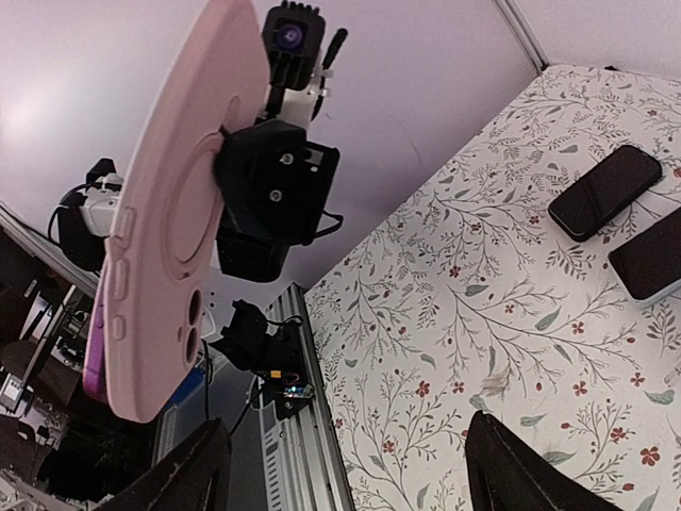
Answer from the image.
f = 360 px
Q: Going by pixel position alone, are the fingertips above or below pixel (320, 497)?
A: above
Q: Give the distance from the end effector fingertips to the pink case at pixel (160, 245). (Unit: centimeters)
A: 8 cm
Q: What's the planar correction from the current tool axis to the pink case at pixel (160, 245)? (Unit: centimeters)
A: left by 6 cm and up by 5 cm
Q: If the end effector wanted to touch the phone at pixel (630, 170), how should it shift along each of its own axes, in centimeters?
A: right by 34 cm, up by 4 cm and forward by 27 cm
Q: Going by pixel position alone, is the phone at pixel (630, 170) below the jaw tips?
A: no
